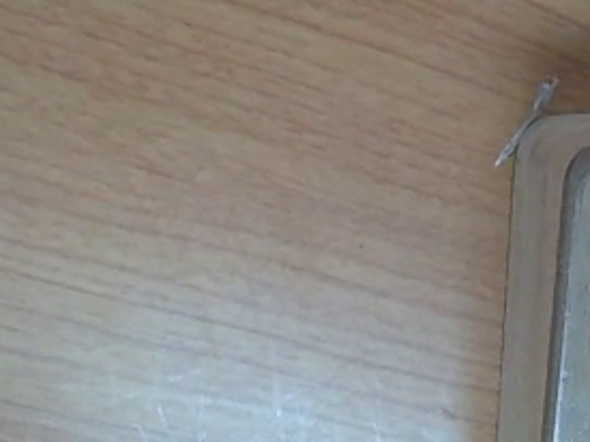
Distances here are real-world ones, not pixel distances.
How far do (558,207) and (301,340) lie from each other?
58 millimetres

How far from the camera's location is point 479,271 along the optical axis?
0.18m

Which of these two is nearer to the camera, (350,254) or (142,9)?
(142,9)

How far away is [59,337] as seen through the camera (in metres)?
0.17

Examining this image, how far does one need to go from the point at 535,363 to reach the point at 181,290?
2.85 inches

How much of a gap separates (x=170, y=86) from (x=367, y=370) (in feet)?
0.24

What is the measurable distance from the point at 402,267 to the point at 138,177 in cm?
5.6

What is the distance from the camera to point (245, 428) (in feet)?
0.58

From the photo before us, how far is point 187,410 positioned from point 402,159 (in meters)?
0.07

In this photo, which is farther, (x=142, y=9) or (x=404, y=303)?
(x=404, y=303)

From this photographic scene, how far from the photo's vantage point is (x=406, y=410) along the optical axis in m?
0.18

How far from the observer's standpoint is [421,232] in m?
0.17

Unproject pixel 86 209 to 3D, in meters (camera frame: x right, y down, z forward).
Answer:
(-0.039, -0.002, 0.159)

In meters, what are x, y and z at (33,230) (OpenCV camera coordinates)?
(-0.049, 0.002, 0.158)

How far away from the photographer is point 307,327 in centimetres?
17.3

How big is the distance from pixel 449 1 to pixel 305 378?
0.08m

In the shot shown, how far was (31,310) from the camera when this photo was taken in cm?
16.2

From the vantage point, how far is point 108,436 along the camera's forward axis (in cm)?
17.3

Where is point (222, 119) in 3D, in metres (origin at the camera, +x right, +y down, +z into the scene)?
(-0.013, -0.019, 0.158)

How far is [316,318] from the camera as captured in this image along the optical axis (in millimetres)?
173

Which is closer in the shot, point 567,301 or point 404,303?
point 567,301
